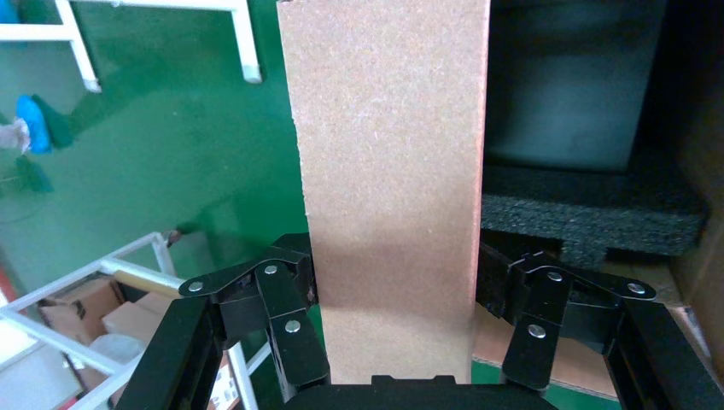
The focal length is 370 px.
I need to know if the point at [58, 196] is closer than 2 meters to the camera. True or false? False.
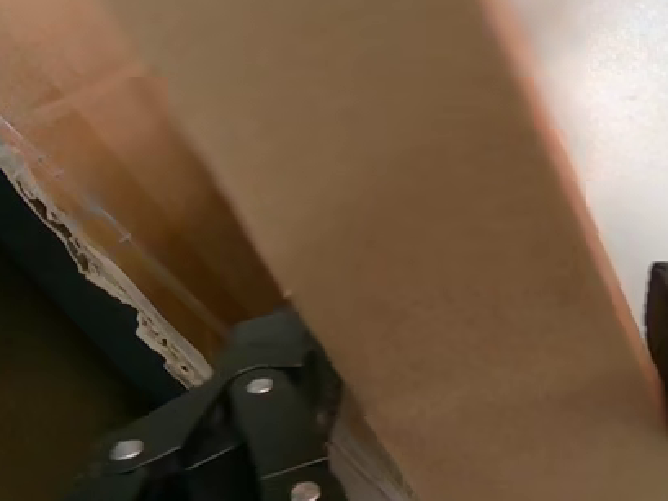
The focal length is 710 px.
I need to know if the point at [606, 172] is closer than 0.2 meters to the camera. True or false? False.
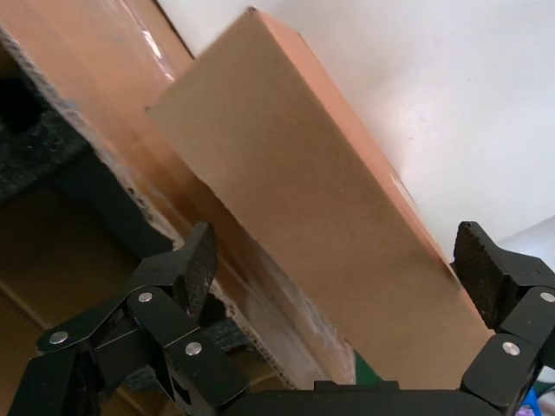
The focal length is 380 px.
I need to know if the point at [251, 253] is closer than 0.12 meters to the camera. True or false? False.
